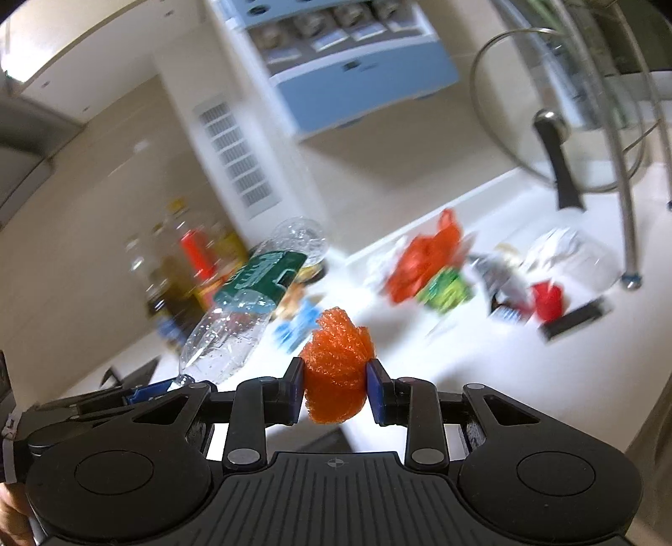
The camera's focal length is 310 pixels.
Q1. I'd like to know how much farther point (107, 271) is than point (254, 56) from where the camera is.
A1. 38.4 centimeters

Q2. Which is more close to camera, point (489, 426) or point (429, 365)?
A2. Point (489, 426)

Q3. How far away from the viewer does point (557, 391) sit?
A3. 18.8 centimeters

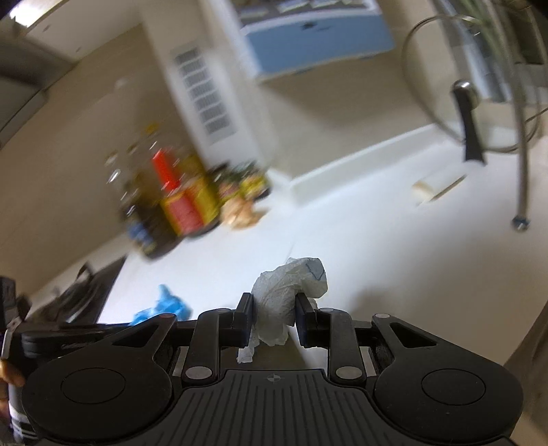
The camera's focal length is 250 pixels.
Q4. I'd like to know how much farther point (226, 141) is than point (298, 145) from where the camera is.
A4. 17.5 centimeters

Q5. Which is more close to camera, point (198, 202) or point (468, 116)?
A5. Point (468, 116)

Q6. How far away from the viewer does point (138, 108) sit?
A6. 66.7 centimeters

